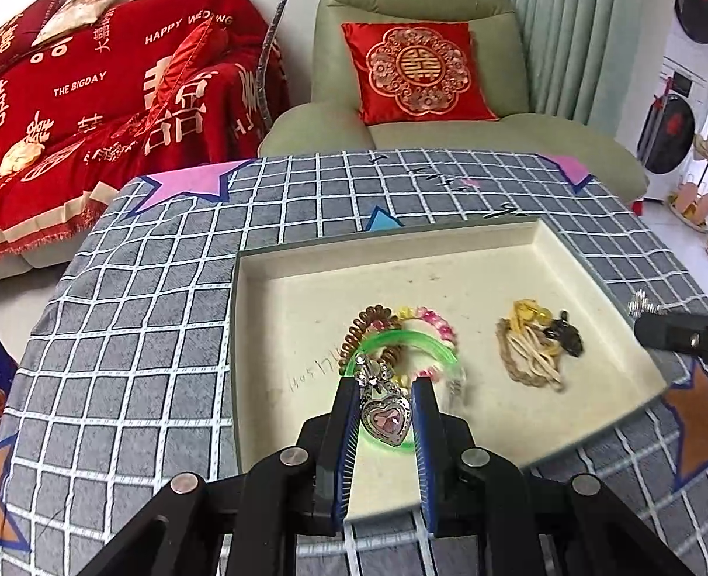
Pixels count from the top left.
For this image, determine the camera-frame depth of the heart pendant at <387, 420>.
11.9cm
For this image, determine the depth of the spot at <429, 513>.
6.3cm
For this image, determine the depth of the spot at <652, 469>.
16.3cm
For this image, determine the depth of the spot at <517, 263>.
31.7cm
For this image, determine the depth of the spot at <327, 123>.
74.9cm
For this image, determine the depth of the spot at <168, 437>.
20.0cm
